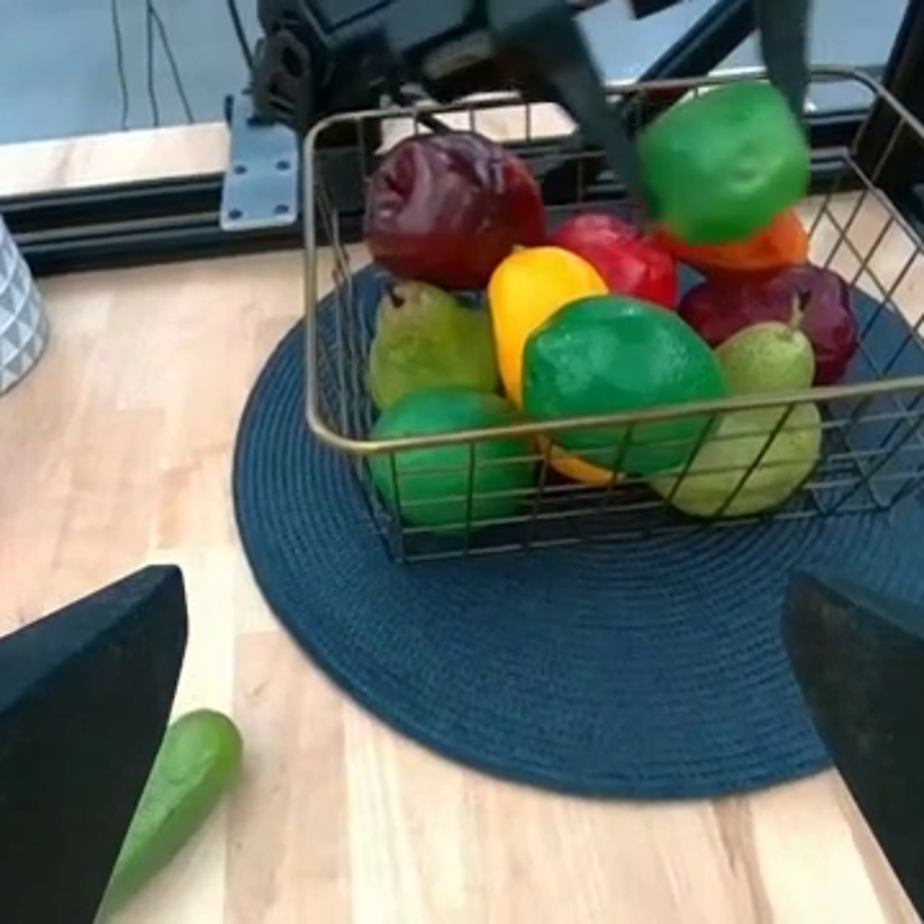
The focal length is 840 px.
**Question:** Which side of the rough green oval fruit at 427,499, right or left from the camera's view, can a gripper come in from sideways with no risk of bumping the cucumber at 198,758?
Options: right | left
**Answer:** right

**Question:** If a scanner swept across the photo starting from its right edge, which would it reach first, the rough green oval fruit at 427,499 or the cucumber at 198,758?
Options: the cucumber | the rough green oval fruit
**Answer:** the rough green oval fruit

